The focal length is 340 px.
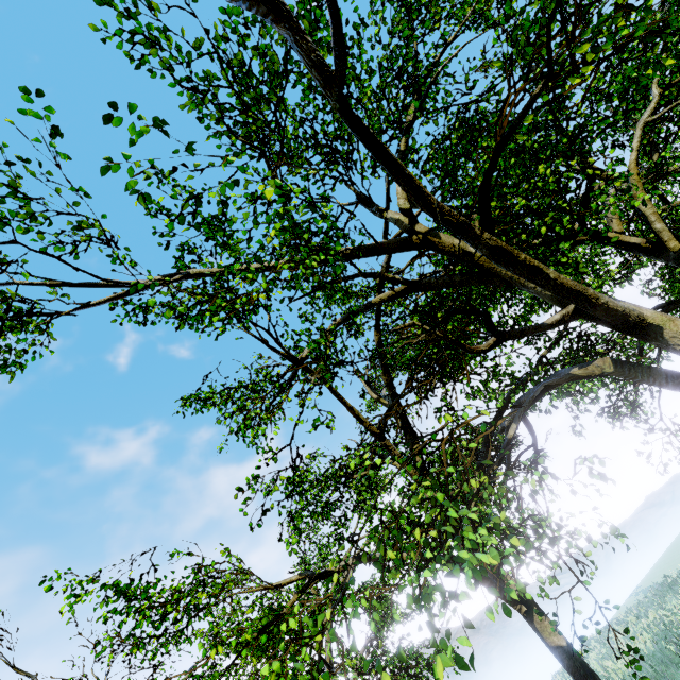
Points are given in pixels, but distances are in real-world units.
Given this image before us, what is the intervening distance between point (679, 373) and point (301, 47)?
6315mm

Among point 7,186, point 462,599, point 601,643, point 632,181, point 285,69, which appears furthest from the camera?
point 601,643

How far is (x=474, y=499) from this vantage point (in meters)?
5.18

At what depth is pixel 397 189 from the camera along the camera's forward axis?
27.5 feet

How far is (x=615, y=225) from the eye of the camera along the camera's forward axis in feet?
32.5

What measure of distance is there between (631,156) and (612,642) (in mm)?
37015

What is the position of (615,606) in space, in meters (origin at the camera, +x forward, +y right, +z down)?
(7.78, 6.31, 6.09)

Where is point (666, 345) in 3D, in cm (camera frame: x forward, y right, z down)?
(468, 450, 8)

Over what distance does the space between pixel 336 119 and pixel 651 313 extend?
8.35m

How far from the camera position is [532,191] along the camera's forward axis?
7812 millimetres

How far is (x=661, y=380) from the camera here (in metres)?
4.86

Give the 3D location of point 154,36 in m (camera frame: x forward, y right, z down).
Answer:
(6.54, -3.57, -5.83)

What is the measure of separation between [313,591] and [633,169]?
2403cm

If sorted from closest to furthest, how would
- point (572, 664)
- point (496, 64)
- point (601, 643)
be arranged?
point (496, 64)
point (572, 664)
point (601, 643)

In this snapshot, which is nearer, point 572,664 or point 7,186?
point 7,186

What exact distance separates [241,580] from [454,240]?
85.4 ft

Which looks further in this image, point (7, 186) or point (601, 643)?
point (601, 643)

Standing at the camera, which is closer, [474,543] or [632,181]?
[474,543]

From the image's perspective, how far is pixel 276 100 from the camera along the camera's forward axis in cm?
762

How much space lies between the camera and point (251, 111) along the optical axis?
719 cm

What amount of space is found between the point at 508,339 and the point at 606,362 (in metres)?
1.59

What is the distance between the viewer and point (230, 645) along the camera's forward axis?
16000mm

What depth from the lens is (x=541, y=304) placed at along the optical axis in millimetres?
13281
